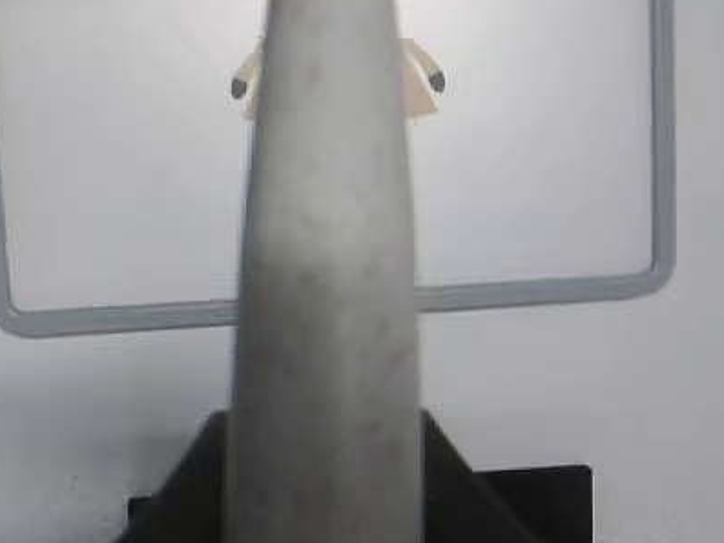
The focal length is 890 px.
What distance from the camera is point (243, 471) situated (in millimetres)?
86

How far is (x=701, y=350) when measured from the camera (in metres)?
0.307

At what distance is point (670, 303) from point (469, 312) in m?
0.068

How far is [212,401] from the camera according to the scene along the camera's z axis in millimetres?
291

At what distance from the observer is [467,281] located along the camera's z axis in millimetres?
292

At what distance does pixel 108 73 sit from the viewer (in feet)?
0.893

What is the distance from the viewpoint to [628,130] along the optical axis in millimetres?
293

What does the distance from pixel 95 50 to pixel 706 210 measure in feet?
0.662

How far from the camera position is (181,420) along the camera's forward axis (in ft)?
0.951

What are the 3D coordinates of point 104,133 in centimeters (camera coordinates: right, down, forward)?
(-7.9, -4.2, 27.4)

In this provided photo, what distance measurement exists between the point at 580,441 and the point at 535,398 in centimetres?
2.2

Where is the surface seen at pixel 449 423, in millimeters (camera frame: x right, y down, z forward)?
(29, 51, 301)

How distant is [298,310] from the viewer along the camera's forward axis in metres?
0.085

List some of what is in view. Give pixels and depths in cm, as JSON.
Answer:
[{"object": "knife handle", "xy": [323, 350], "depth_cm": 8.4}]

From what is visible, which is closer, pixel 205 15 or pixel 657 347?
pixel 205 15

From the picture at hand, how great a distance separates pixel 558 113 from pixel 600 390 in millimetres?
94

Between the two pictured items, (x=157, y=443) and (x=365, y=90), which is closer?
(x=365, y=90)

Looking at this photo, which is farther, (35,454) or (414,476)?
(35,454)
